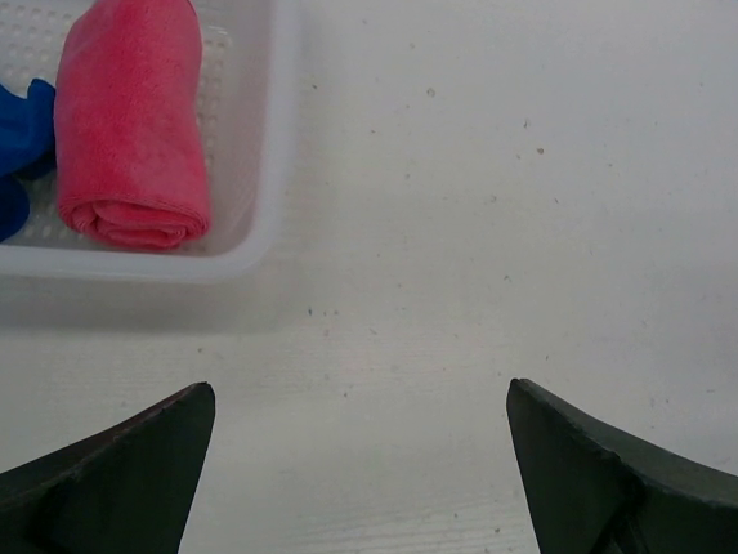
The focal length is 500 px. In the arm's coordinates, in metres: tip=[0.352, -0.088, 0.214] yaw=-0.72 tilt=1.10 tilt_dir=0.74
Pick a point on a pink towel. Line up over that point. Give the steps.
Pink towel: at (133, 191)
Going straight down, the gripper lands at: (305, 413)
Gap right in the picture: about -0.102 m
Gap up in the picture: about 0.109 m
Picture right, in the arm's axes = (cos(yaw), sin(yaw)) = (cos(-0.72), sin(-0.72)) = (0.752, -0.659)
Picture up, in the arm's axes = (-sin(yaw), cos(yaw)) = (0.659, 0.752)
Move = gap right * picture right + gap up * picture up = -0.102 * (0.752, -0.659) + 0.109 * (0.659, 0.752) = (-0.005, 0.149) m
New position = tip + move = (0.352, -0.088) + (-0.005, 0.149) = (0.347, 0.061) m
Distance to move = sqrt((-0.005)^2 + 0.149^2) = 0.149 m
Already lined up (within 0.02 m)? 0.149 >= 0.02, so no
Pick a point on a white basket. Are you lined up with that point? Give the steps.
White basket: at (240, 70)
Going straight down, the gripper lands at: (305, 413)
Gap right in the picture: about -0.062 m
Gap up in the picture: about 0.253 m
Picture right, in the arm's axes = (cos(yaw), sin(yaw)) = (cos(-0.72), sin(-0.72)) = (0.752, -0.659)
Picture up, in the arm's axes = (-sin(yaw), cos(yaw)) = (0.659, 0.752)
Move = gap right * picture right + gap up * picture up = -0.062 * (0.752, -0.659) + 0.253 * (0.659, 0.752) = (0.120, 0.231) m
New position = tip + move = (0.352, -0.088) + (0.120, 0.231) = (0.472, 0.143) m
Distance to move = sqrt(0.120^2 + 0.231^2) = 0.260 m
Lined up (within 0.02 m)? 0.260 >= 0.02, so no
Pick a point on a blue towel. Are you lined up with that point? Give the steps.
Blue towel: at (10, 126)
Going straight down, the gripper lands at: (305, 413)
Gap right in the picture: about -0.172 m
Gap up in the picture: about 0.148 m
Picture right, in the arm's axes = (cos(yaw), sin(yaw)) = (cos(-0.72), sin(-0.72)) = (0.752, -0.659)
Picture up, in the arm's axes = (-sin(yaw), cos(yaw)) = (0.659, 0.752)
Move = gap right * picture right + gap up * picture up = -0.172 * (0.752, -0.659) + 0.148 * (0.659, 0.752) = (-0.032, 0.225) m
New position = tip + move = (0.352, -0.088) + (-0.032, 0.225) = (0.320, 0.137) m
Distance to move = sqrt((-0.032)^2 + 0.225^2) = 0.227 m
Lined up (within 0.02 m)? 0.227 >= 0.02, so no
